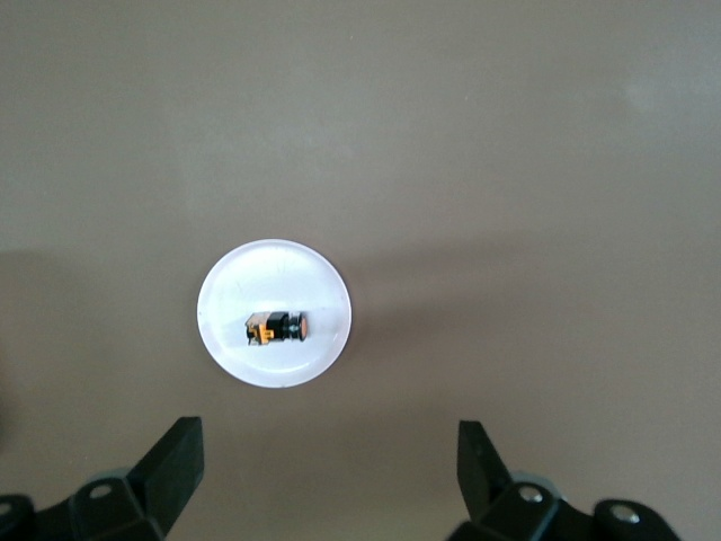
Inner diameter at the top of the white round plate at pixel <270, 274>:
174 millimeters
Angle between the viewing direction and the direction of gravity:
10 degrees
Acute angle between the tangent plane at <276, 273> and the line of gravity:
88 degrees
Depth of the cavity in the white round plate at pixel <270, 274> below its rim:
15 millimeters
